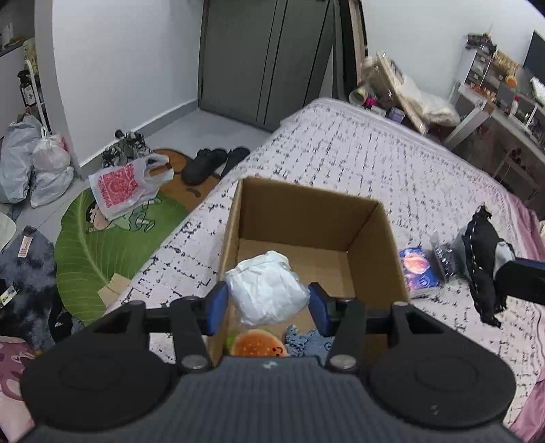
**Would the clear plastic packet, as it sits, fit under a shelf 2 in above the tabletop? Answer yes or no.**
Yes

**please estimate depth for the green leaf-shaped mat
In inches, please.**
Looks like 29 in.

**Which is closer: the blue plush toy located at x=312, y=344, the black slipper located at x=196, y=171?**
The blue plush toy, by the look of it.

